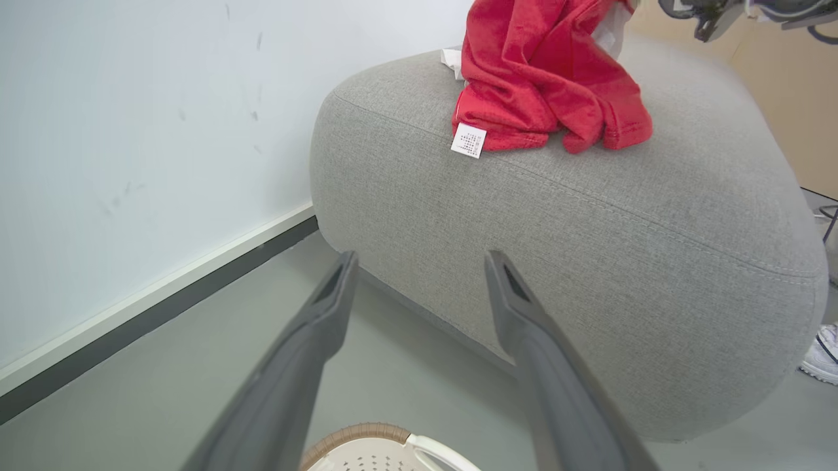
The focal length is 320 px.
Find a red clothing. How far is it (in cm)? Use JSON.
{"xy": [548, 82], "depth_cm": 25.6}
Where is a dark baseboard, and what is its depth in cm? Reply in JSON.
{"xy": [132, 332], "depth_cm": 43.3}
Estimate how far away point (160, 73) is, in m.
0.33
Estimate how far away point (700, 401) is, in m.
0.26
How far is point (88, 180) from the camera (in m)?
0.32
